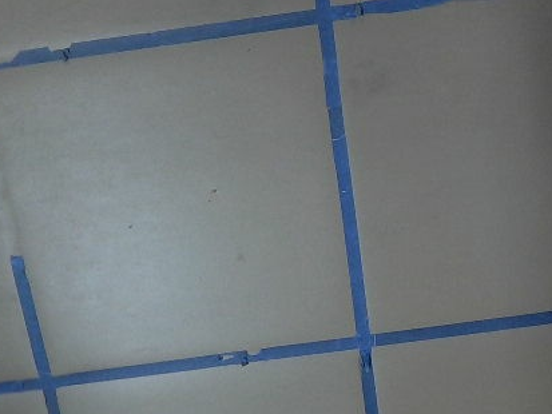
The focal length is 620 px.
* **measured distance the surface at (416, 255) to the surface at (413, 319):** 2.0 inches.
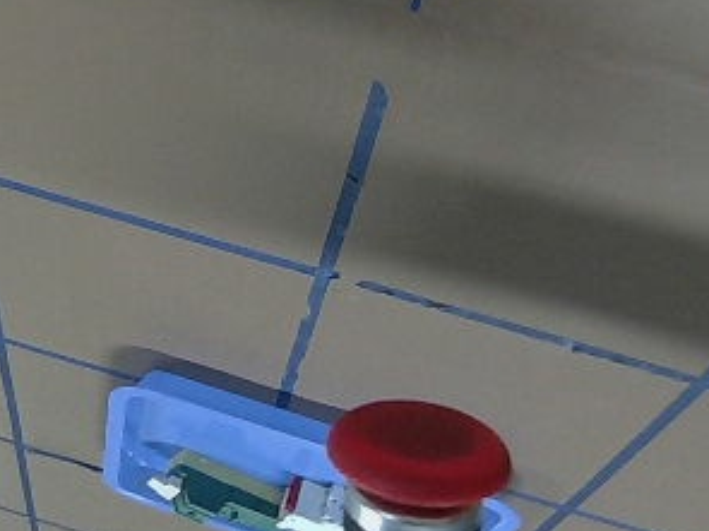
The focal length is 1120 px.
* **measured distance the surface at (580, 174) to the surface at (42, 431):** 25.7 inches.
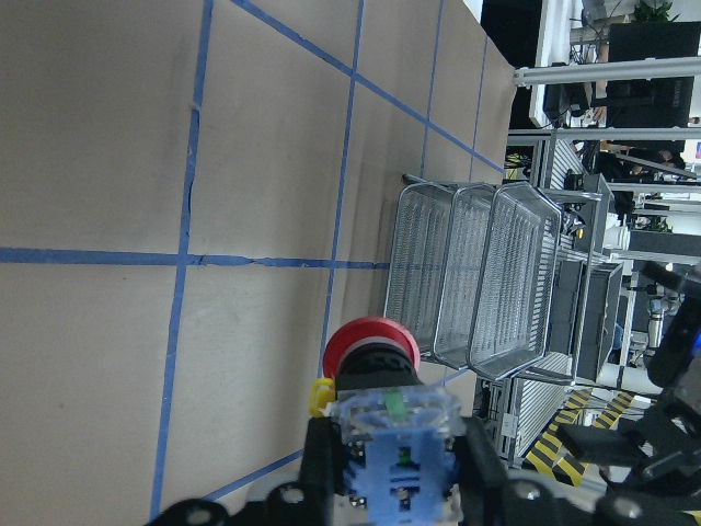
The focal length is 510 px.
* **measured distance the surface at (46, 382) to the surface at (78, 96):** 7.8 inches.
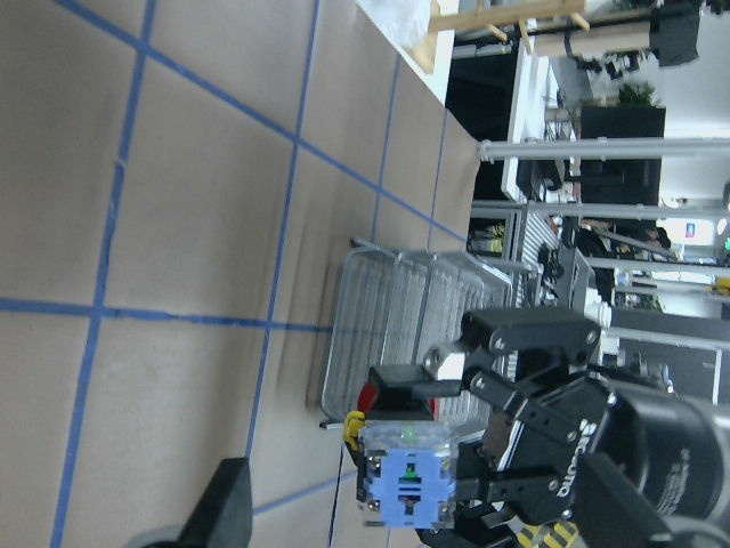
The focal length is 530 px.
* **measured distance the surface at (6, 365) to the surface at (62, 491):** 5.0 inches.
